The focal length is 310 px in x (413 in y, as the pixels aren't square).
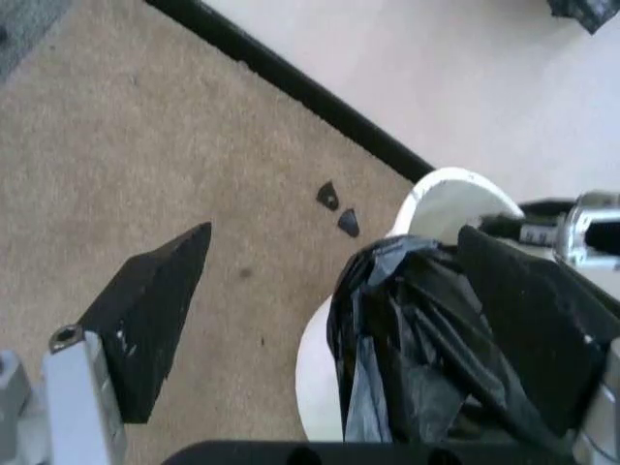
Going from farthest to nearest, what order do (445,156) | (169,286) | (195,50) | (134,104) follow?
(445,156), (195,50), (134,104), (169,286)

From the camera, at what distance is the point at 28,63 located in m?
0.429

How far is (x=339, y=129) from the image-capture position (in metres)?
0.654

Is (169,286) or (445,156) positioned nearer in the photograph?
(169,286)

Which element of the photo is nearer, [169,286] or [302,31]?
[169,286]

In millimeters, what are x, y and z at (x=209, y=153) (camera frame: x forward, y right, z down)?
(514, -164, -100)

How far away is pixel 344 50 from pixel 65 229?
0.467m

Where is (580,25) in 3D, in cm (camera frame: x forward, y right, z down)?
(45.8, 39.5, -22.9)

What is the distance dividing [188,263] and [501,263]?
0.339ft

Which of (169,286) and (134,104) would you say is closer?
(169,286)

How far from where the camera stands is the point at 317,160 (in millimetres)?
612

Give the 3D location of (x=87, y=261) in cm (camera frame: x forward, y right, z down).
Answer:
(38.4, -27.4, 2.4)

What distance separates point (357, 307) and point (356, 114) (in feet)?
1.484

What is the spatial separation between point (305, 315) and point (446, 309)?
0.962ft

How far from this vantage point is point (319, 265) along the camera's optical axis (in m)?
0.538

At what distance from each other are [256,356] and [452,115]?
1.576ft

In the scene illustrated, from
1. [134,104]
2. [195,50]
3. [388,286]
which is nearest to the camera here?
[388,286]

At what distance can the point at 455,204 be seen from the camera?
1.129 feet

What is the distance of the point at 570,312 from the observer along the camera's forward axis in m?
0.080

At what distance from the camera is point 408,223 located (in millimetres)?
275

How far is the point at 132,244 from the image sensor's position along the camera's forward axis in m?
0.415

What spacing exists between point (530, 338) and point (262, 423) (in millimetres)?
383

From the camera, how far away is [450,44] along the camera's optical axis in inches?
20.12
